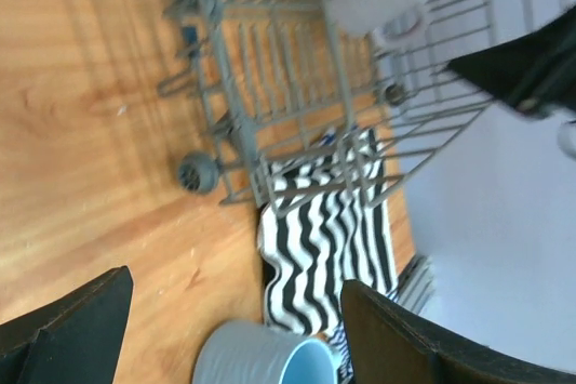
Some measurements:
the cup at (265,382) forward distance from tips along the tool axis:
3.3 cm.
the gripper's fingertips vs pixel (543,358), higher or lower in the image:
Higher.
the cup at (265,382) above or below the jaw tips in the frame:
Below.
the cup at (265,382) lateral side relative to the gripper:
Right.
